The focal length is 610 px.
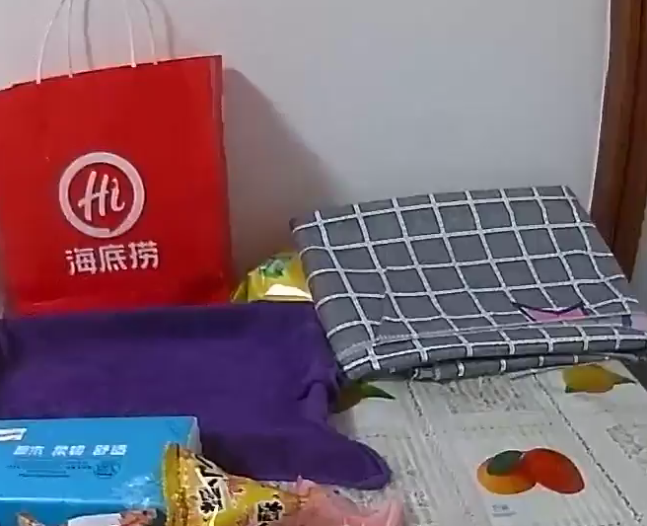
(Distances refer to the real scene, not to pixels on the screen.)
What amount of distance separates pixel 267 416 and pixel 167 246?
0.203 m

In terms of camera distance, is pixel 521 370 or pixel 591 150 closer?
pixel 521 370

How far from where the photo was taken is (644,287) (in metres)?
0.688

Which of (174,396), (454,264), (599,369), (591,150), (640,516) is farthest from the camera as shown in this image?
(591,150)

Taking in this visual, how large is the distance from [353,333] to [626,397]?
0.255 metres

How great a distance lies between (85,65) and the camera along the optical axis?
602mm

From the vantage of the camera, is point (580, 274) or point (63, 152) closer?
point (63, 152)

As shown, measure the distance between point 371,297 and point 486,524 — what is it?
26.0 cm

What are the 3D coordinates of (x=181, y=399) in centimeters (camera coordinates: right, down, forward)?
(-11.9, 11.1, 49.0)

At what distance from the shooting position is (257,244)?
2.305ft

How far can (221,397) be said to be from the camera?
0.493m

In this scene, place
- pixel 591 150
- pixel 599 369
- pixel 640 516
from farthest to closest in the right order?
pixel 591 150, pixel 599 369, pixel 640 516

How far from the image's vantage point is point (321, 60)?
0.640 meters

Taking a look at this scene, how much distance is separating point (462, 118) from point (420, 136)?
53 mm

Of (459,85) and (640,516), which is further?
(459,85)

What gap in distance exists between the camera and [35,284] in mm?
573

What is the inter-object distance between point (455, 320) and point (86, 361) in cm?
35.1

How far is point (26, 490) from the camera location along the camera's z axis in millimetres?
307

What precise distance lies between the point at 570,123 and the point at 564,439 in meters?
0.421

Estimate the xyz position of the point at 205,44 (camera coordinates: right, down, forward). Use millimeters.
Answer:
(-123, -238, 617)

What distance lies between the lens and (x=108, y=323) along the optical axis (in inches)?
22.64

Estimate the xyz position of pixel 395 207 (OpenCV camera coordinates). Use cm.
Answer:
(7.7, -6.1, 66.2)

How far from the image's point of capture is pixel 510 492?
0.383 metres
